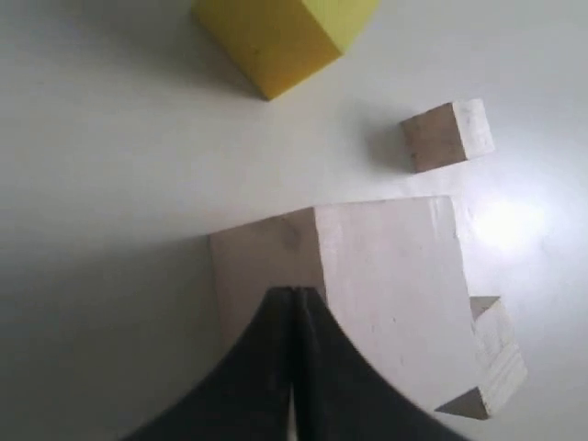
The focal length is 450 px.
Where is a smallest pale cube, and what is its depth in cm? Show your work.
Location: (447, 135)
Endpoints: (409, 145), (487, 123)
Size in pixels = √((487 − 409)² + (145 − 123)²) = 81 px
Physical size ≈ 5.3 cm
Depth = focal length × physical size / size in pixels = 450 × 5.3 / 81 = 29.4 cm
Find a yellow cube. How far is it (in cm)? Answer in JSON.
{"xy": [280, 40], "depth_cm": 20.9}
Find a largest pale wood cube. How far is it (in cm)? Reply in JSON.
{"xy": [382, 261], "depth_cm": 16.5}
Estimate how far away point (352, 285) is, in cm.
15.4
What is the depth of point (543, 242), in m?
0.407
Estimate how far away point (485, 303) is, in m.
0.264
